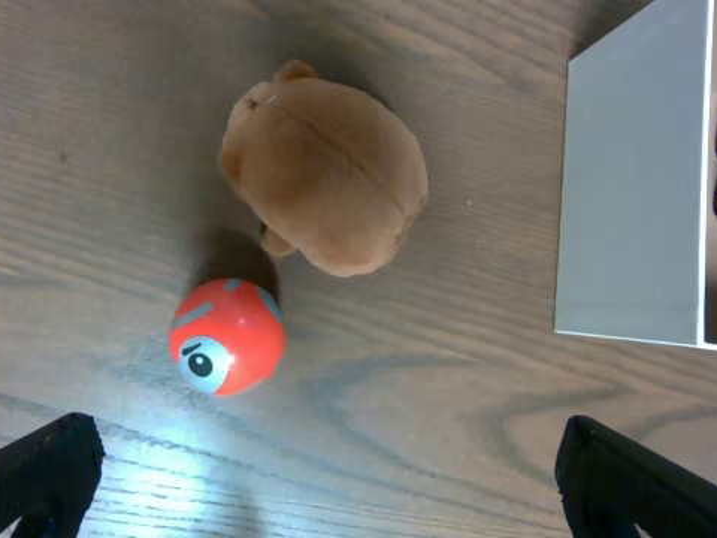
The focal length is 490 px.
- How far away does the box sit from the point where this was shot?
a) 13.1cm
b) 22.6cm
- b) 22.6cm
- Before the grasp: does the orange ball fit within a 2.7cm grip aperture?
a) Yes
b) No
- b) No
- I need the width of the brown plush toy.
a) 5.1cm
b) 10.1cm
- b) 10.1cm
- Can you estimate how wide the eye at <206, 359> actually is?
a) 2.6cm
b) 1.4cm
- a) 2.6cm
